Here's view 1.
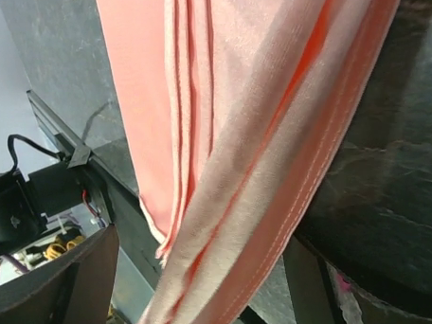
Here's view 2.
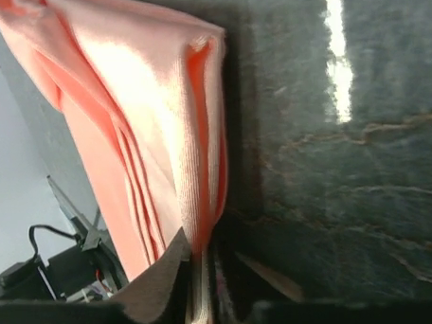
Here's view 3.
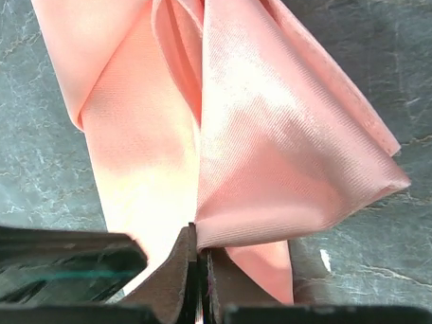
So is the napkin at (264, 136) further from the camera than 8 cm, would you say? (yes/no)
Yes.
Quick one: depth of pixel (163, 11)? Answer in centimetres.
About 13.3 cm.
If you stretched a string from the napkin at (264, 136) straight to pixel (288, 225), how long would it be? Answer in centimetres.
About 3.1 cm.
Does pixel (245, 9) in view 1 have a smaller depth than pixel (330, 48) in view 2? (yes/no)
No.
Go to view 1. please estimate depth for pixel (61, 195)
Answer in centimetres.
About 45.6 cm.
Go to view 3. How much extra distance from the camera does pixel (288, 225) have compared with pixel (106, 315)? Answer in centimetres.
About 8.9 cm.
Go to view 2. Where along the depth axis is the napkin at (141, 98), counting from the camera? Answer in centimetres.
About 13.7 cm.
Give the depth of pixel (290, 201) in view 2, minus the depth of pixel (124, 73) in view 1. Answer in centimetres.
-10.9 cm.
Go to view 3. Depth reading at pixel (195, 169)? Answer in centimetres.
About 16.7 cm.
